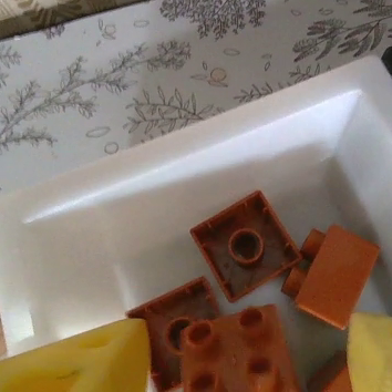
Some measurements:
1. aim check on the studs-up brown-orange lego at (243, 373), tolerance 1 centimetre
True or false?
False
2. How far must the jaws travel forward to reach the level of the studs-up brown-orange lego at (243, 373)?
0.8 inches or so.
